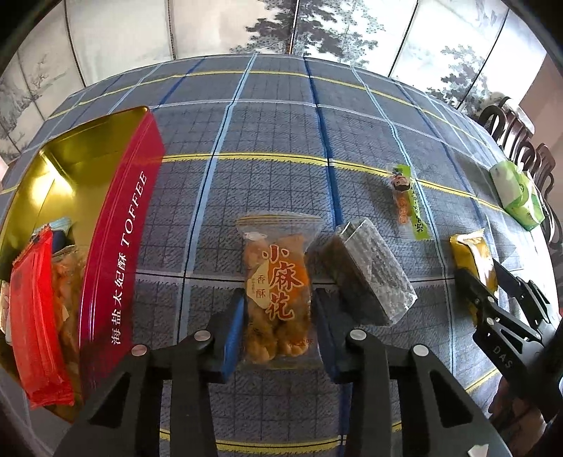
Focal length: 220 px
For the point at (174, 171) versus the dark sesame bar packet at (369, 270), closer to the camera is the dark sesame bar packet at (369, 270).
For the green stick packet at (410, 204) versus the red toffee tin at (115, 246), closer to the camera is the red toffee tin.
For the point at (444, 178) versus the point at (290, 351), closer to the camera is the point at (290, 351).
Seen from the camera, the point at (305, 326) lies at a depth of 10 centimetres.
From the viewpoint of this photo, the point at (376, 280) is 10 centimetres away.
